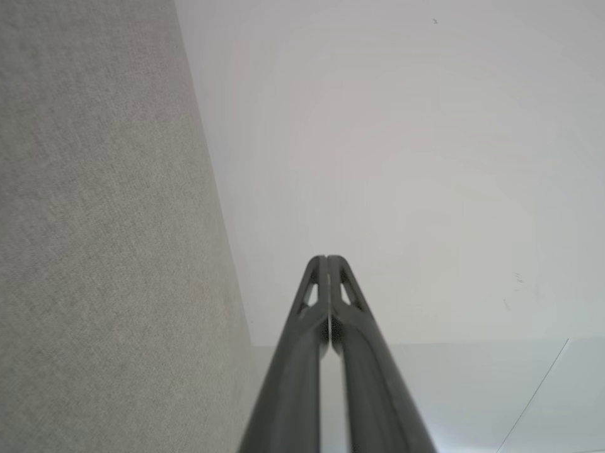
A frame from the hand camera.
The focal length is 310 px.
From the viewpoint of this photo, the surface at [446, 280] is 675 millimeters away.
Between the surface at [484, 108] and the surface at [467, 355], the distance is 695 millimeters.
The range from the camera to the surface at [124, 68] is 236 millimeters.
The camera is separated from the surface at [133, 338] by 238 millimeters.
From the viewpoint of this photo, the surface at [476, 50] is 439 millimeters away.
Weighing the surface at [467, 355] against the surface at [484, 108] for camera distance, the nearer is the surface at [484, 108].
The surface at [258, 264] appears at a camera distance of 721 millimeters.
